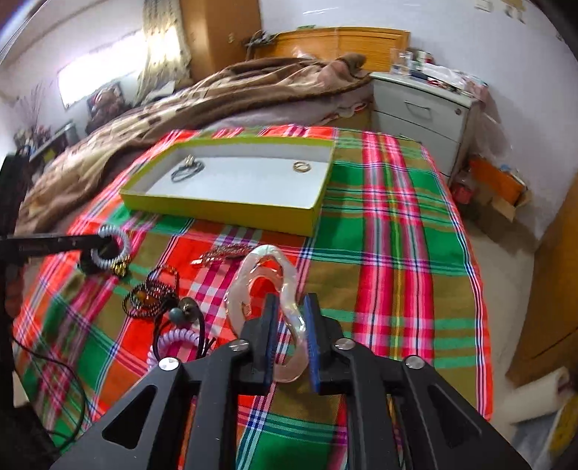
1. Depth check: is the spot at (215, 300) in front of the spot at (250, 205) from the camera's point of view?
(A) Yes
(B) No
A
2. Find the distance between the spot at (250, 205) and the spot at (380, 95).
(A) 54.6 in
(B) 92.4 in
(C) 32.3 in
C
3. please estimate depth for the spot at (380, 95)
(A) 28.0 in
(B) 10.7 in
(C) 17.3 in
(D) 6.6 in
A
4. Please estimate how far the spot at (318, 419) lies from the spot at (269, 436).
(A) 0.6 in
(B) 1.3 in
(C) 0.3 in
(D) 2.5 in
B
